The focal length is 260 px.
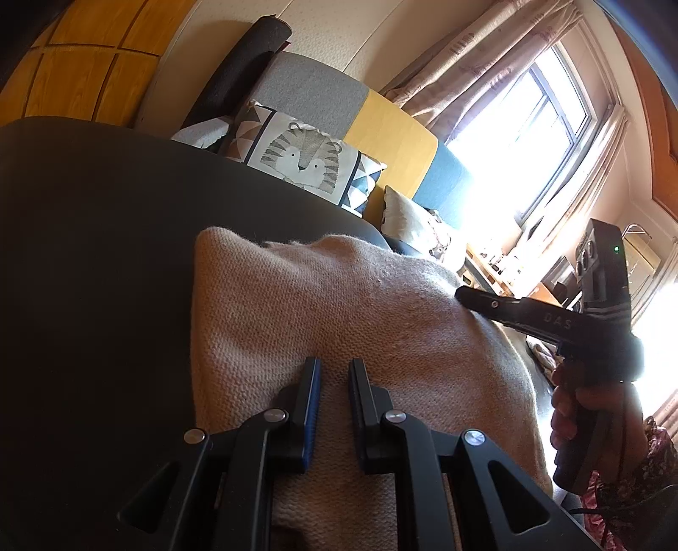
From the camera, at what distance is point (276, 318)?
12.1 centimetres

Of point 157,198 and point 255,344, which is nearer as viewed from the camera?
point 255,344

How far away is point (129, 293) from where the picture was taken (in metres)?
0.12

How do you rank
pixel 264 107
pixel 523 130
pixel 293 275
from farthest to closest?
pixel 523 130 → pixel 264 107 → pixel 293 275

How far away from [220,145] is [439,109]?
93.4 cm

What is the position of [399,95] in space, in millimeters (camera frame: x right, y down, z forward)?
(294, -891, 880)

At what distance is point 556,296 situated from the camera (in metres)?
2.13

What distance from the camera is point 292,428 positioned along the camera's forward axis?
73mm

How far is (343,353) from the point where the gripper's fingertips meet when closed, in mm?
10

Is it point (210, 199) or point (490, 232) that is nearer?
point (210, 199)

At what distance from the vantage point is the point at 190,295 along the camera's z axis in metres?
0.15

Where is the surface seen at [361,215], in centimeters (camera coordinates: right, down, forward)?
(9.8, -28.4, 88.0)

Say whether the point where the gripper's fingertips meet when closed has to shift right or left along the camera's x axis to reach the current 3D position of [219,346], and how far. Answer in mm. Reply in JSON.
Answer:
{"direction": "left", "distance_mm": 46}

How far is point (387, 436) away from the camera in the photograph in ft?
0.23

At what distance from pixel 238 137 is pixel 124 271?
0.71 metres

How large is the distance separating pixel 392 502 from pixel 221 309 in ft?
0.35

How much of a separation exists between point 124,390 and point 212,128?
664 millimetres

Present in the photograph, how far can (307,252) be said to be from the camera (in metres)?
0.17

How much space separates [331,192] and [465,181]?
73.5cm

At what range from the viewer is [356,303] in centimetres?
14.7

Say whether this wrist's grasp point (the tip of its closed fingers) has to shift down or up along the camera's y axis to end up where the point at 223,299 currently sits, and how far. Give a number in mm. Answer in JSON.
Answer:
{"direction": "up", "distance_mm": 34}

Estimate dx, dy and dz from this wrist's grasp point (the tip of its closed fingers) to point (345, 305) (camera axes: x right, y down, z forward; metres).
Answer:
(0.007, -0.030, 0.012)

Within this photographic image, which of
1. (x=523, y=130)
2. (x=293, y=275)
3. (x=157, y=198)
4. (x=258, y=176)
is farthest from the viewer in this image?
(x=523, y=130)

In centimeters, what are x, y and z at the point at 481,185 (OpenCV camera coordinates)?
(76.9, -57.9, 111.2)

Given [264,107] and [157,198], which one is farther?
[264,107]

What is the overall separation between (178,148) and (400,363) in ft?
1.29

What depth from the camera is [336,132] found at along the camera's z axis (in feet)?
2.60
